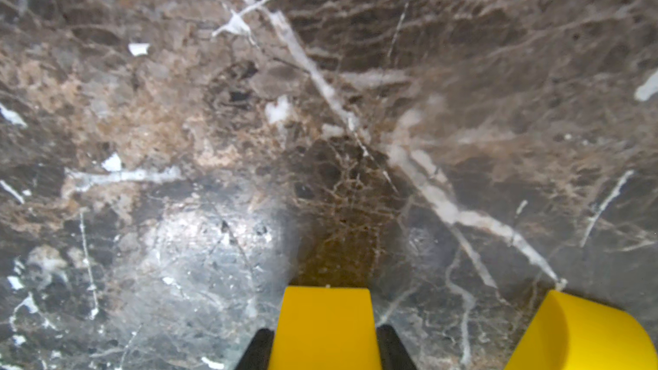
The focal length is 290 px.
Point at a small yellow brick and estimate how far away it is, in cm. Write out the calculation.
Position in the image: (324, 359)
Opposite edges: (267, 362), (380, 362)
Apparent size = 380 − 267 = 113 px
True size ≈ 3.1 cm
Depth = focal length × true size ÷ apparent size = 290 × 3.1 ÷ 113 = 8.0 cm
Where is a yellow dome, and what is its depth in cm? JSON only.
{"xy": [571, 368], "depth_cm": 9.4}
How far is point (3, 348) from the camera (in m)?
0.13
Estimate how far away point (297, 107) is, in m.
0.09
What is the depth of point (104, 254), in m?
0.11
